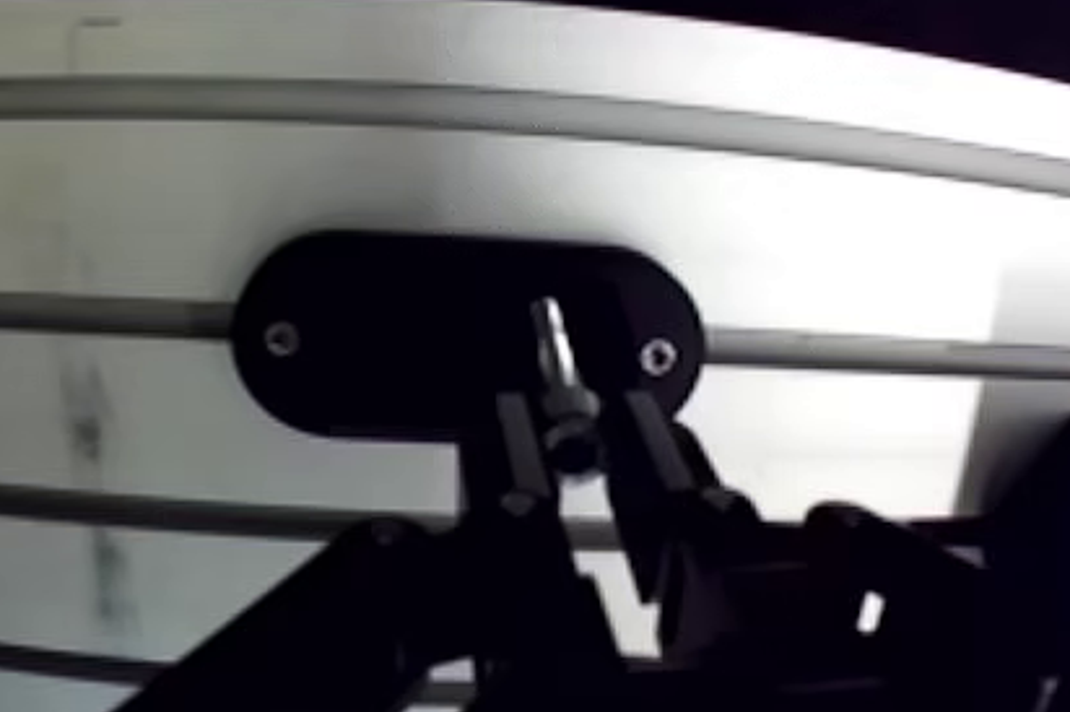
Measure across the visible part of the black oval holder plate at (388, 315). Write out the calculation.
Physical size ≈ 10.3 cm
Opposite edges: (232, 329), (701, 350)
Apparent size = √((701 - 232)² + (350 - 329)²) = 469 px
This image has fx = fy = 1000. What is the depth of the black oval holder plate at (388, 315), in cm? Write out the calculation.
Distance = focal length · physical size / apparent size = 1000 · 10.3 / 469 = 22.0 cm
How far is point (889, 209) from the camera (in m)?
0.214
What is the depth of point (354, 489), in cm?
23.6
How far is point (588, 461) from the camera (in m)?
0.173
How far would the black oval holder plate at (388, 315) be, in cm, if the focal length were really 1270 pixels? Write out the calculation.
Distance = focal length · physical size / apparent size = 1270 · 10.3 / 469 = 27.9 cm
